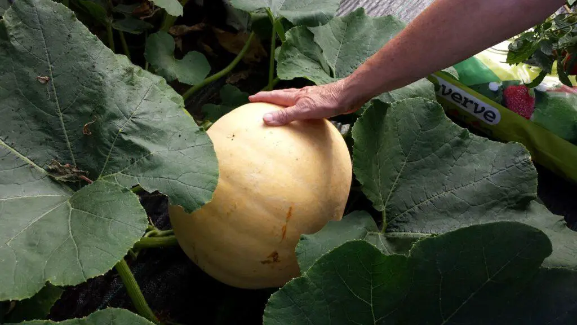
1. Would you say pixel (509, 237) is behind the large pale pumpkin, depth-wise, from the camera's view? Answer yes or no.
no
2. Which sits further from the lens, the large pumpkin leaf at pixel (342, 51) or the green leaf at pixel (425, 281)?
the large pumpkin leaf
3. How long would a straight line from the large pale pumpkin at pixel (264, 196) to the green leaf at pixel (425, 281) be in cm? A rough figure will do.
27 cm
